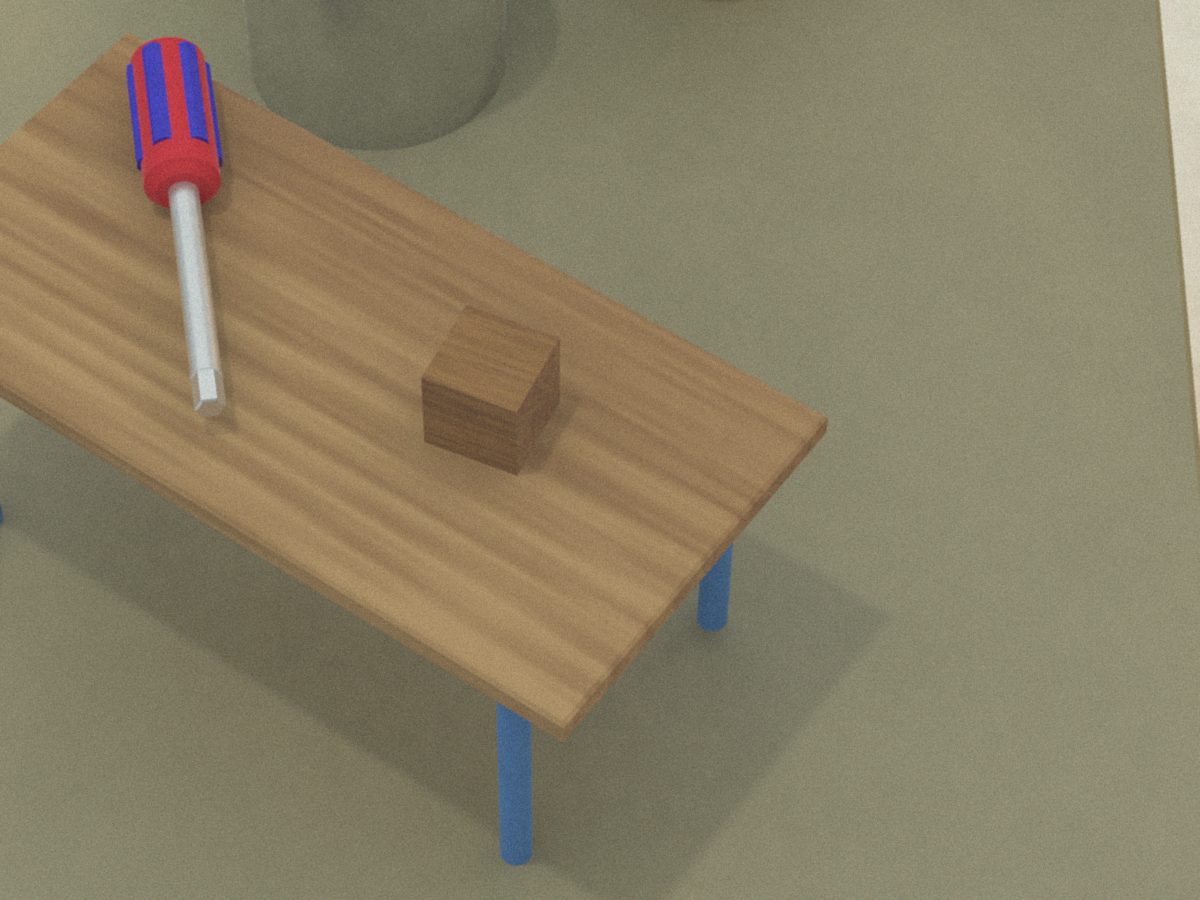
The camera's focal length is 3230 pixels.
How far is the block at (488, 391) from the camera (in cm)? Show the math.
Physical size ~ 3.5 cm
Edge pixels: (466, 456), (514, 322)
Size in the image = sqrt((514 - 466)**2 + (456 - 322)**2) = 142 px
Distance = focal length * physical size / size in the image = 3230 * 3.5 / 142 = 79.6 cm
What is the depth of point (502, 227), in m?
0.977
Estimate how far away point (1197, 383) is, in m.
2.048
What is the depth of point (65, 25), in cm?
102.7
